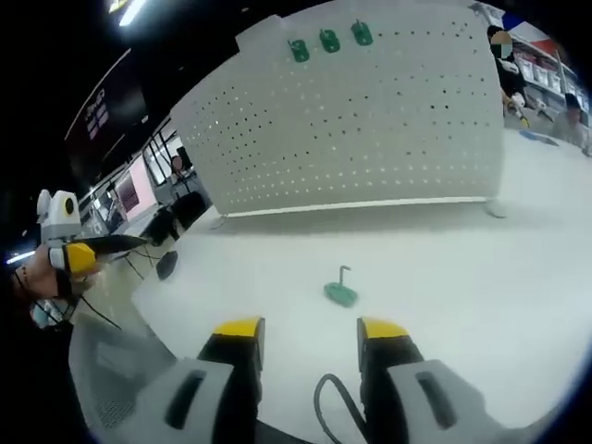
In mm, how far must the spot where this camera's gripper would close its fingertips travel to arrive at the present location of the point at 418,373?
83

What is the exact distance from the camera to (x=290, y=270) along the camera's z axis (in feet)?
0.981

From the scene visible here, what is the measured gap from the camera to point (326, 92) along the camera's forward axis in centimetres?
25.8

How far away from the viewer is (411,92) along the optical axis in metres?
0.212

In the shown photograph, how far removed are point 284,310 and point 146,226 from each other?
621mm

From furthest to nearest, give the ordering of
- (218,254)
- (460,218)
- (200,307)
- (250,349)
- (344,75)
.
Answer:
(218,254)
(200,307)
(460,218)
(344,75)
(250,349)

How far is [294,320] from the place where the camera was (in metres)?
0.224

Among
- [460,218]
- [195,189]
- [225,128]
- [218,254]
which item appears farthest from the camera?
[195,189]

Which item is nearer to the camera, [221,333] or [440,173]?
[221,333]

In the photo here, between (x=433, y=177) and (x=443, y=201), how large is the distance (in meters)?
0.056

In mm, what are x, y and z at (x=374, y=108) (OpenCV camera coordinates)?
(102, -184, 252)

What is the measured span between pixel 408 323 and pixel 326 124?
312mm

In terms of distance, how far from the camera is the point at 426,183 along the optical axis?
0.971 feet

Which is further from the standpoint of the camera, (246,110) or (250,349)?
(246,110)

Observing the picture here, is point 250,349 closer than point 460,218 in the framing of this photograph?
Yes

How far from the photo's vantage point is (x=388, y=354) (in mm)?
68

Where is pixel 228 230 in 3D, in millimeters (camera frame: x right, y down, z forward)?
(-209, 10, 482)

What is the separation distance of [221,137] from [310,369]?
455mm

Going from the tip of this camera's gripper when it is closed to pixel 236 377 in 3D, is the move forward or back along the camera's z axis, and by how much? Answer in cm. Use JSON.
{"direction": "back", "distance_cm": 8.0}

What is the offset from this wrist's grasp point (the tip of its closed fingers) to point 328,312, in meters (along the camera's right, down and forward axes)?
(0.013, 0.048, 0.093)

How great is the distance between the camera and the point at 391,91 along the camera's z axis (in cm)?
22.2

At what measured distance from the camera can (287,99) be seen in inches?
11.16

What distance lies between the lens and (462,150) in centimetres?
23.0

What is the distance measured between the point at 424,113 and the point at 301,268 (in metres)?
0.313

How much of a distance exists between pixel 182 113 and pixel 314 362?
572mm

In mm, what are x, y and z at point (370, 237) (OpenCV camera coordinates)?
(99, 16, 303)

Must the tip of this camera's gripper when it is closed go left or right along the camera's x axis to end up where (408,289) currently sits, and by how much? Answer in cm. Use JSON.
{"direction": "right", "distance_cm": 10.9}
